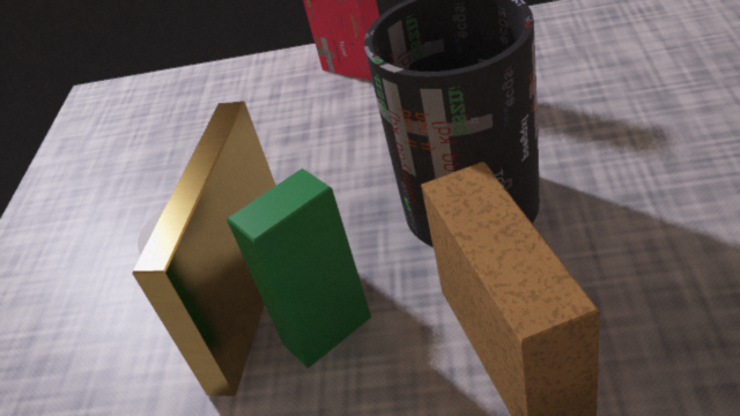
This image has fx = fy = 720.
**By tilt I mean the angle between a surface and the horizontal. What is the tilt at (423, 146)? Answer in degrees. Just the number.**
89

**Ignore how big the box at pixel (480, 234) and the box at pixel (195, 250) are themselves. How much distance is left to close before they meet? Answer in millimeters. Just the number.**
91

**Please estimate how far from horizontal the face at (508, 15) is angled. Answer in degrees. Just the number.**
90

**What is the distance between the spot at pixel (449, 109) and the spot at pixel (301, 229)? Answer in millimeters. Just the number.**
82

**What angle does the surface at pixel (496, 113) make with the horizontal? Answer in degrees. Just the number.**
90

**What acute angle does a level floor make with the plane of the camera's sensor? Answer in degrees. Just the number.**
49

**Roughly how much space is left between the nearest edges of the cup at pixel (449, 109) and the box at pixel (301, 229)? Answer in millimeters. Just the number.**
50

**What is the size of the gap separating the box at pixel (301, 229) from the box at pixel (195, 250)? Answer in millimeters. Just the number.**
16

